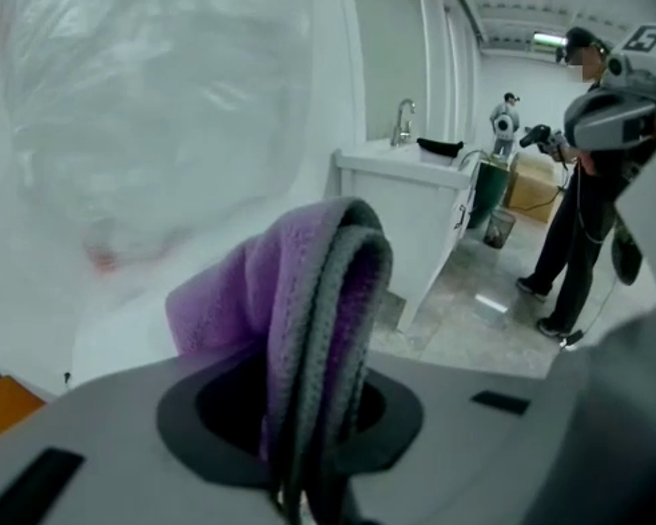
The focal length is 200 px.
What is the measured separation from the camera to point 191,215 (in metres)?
0.478

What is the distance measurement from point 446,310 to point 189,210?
1.326 metres

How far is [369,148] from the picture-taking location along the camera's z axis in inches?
33.20

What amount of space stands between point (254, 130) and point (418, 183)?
56.3cm

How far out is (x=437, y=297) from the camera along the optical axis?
1189 mm

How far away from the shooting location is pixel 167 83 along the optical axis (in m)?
0.270

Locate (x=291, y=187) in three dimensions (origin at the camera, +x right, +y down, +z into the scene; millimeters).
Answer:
(-127, -275, 698)

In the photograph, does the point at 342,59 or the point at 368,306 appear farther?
the point at 342,59

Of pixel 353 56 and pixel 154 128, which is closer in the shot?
pixel 154 128

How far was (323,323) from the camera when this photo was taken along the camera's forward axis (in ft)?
0.195

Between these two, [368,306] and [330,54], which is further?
[330,54]

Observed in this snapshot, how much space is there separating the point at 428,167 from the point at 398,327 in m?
0.782

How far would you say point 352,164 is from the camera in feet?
2.443

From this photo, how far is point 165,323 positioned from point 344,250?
2.519 feet

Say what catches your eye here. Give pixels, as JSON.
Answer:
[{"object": "cloth", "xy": [263, 291]}]

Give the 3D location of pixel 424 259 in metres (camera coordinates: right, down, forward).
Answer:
(0.381, -0.006, 0.789)

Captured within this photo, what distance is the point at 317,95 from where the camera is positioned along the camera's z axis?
58.7 centimetres

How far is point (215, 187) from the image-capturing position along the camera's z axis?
495 mm
